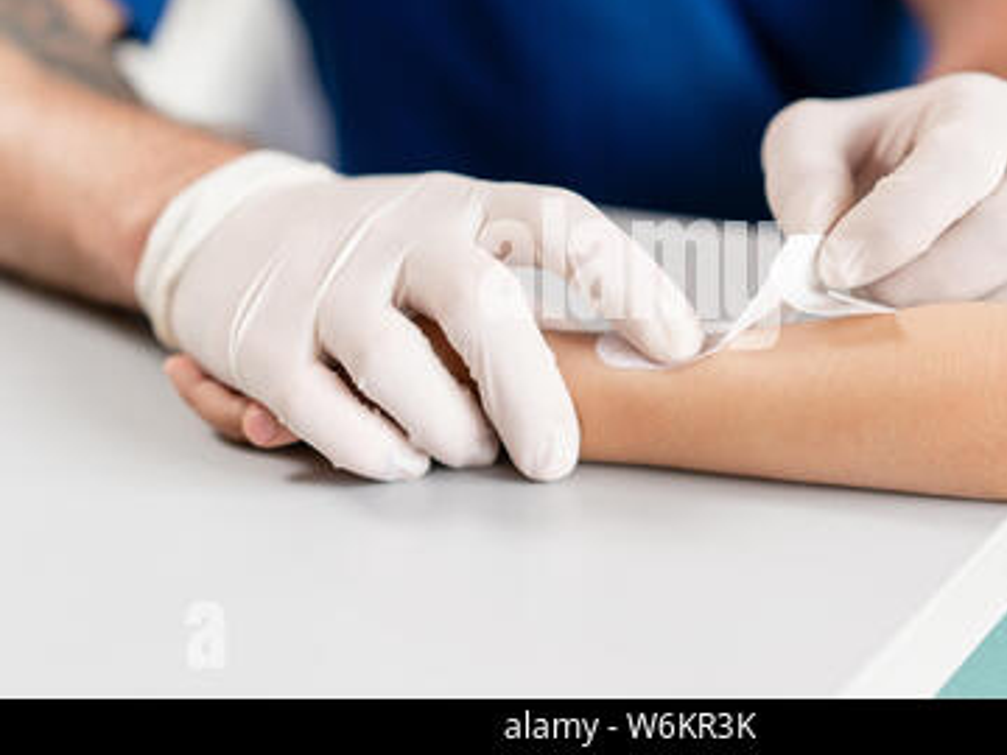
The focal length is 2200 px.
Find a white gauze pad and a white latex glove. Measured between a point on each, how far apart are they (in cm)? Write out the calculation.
White gauze pad: at (765, 303), depth ≈ 66.0 cm
White latex glove: at (356, 295), depth ≈ 66.1 cm
Offset in the image plane ≈ 12.3 cm
Depth offset = 66.1 - 66.0 = 0.1 cm
Straight-line distance = sqrt(offset in the image plane^2 + depth offset^2) = sqrt(12.3^2 + 0.1^2) = 12.3 cm
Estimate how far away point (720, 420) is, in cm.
65.6
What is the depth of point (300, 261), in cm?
68.1
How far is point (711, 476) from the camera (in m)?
0.664
